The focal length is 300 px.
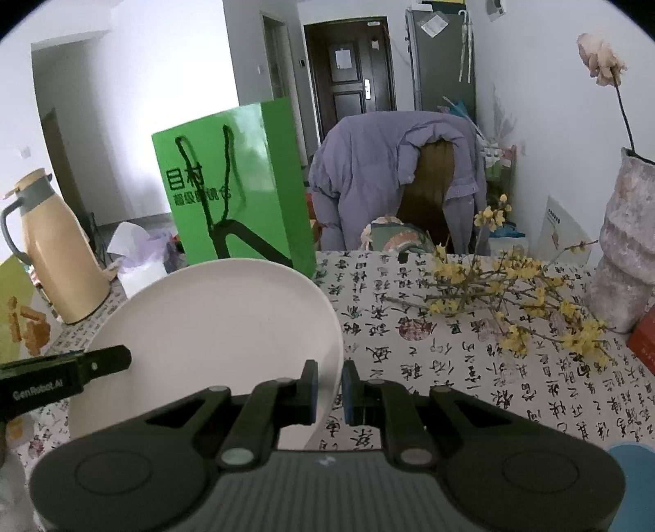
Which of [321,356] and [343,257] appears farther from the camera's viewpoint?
[343,257]

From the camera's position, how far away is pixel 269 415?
7.4 cm

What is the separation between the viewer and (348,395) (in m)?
0.101

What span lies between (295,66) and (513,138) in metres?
3.249

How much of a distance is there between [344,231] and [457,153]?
0.474 metres

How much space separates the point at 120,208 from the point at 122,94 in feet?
4.947

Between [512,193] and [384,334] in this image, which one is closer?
[384,334]

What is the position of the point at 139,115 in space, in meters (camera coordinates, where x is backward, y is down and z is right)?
(-2.327, -1.897, -1.984)

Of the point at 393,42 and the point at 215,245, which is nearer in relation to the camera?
the point at 215,245

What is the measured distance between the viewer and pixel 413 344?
36.0 centimetres

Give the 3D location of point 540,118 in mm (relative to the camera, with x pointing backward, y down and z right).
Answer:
(-1064, -903, 1077)

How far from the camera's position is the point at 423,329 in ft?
1.234

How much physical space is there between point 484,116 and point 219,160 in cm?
252.3

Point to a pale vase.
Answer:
[626,253]

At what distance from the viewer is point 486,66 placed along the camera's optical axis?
5.427ft

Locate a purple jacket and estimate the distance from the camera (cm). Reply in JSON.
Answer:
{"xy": [369, 171], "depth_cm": 94.3}

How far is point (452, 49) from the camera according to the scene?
1.882 m

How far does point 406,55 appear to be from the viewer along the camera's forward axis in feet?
10.746

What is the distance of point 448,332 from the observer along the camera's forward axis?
36.4 cm
